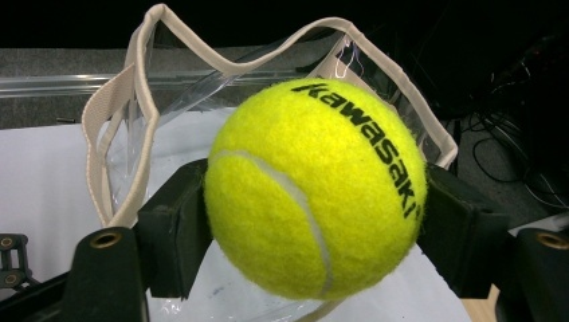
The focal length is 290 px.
Query: Tell me how far it is between the tennis ball @ (x=316, y=188) and the spot at (x=48, y=136). Use metres. Format: JSON
Result: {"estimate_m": 0.378}
Query: In this picture, how far from the camera is the tennis ball @ (x=316, y=188) in metres? Format: JSON
Result: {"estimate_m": 0.064}
Query: How much depth separates the spot at (x=401, y=97) from the spot at (x=470, y=165) in metres? Format: JSON
Result: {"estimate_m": 1.114}
